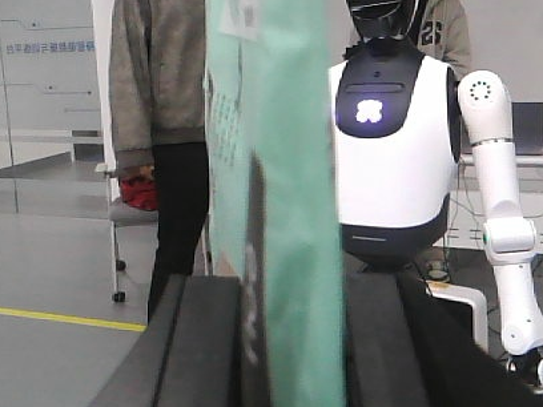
Query: How far back from the lens is point (305, 29)? [m] Just the number.
Result: 0.08
Query: How far back from the lens is point (387, 225)? [m] Just the number.
Result: 1.41
Query: How far back from the lens is point (479, 387)? [m] Just the number.
Result: 0.08
Query: How far back from the lens is point (525, 397)? [m] Just the number.
Result: 0.08
Query: How far back from the lens is point (413, 214)? [m] Just the number.
Result: 1.40
Query: How far back from the lens is point (366, 105)? [m] Just the number.
Result: 1.40
Query: Looking at this photo, what's the depth of point (105, 323)? [m] Just the number.
Result: 3.16
Query: How far does point (413, 214) sit from point (105, 323)? [m] Just the number.
Result: 2.13
